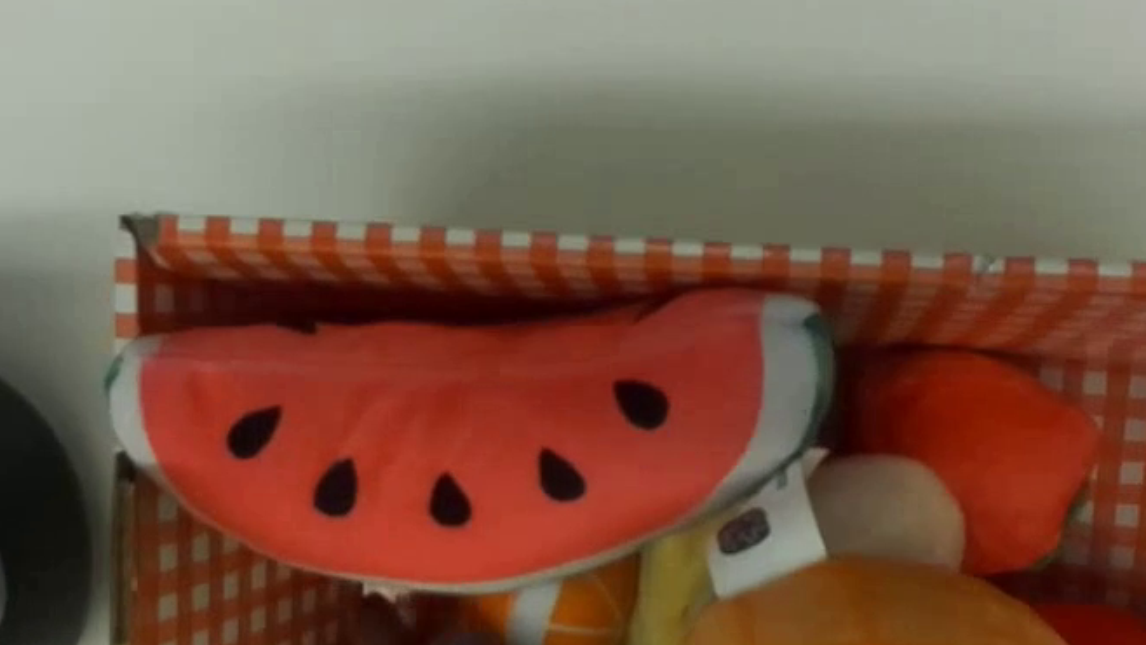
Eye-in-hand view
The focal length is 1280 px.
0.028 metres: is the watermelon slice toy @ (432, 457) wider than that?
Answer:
yes
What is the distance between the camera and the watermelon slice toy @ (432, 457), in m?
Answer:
roughly 0.243 metres
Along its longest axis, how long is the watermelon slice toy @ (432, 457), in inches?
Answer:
roughly 4.9 inches
